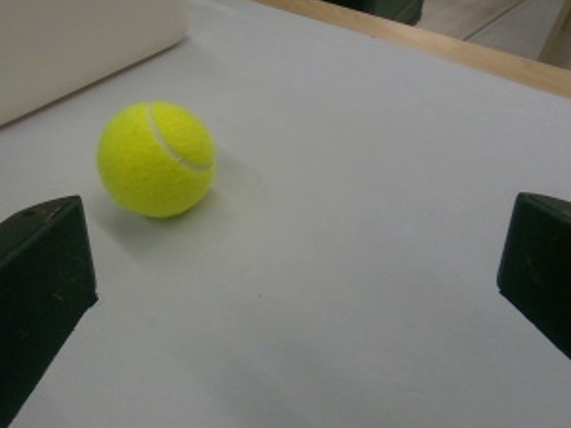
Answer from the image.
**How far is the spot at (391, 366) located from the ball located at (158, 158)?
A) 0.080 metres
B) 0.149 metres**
B) 0.149 metres

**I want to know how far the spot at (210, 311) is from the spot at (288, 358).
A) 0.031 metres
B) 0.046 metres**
B) 0.046 metres

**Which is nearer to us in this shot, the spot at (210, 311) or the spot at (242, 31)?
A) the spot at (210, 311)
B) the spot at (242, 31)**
A) the spot at (210, 311)

